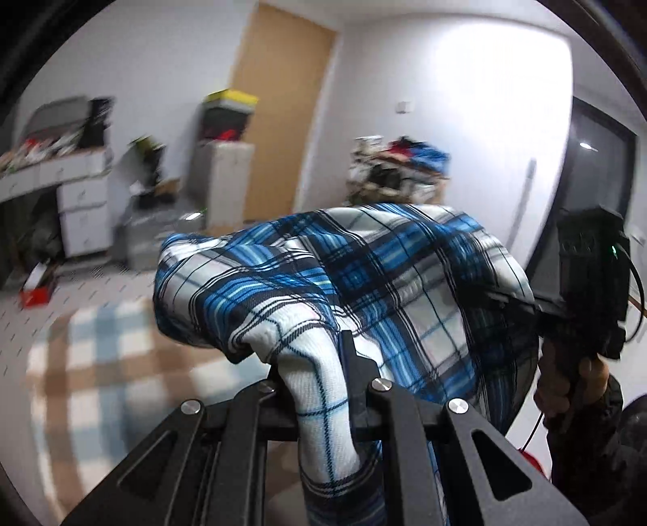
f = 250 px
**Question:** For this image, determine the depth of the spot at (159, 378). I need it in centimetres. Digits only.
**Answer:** 26.7

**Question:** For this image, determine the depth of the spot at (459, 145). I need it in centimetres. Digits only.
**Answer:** 115.5

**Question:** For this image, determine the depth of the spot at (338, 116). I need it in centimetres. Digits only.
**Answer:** 178.9

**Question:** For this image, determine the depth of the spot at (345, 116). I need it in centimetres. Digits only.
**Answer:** 173.7

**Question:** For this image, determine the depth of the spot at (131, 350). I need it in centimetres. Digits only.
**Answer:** 28.1

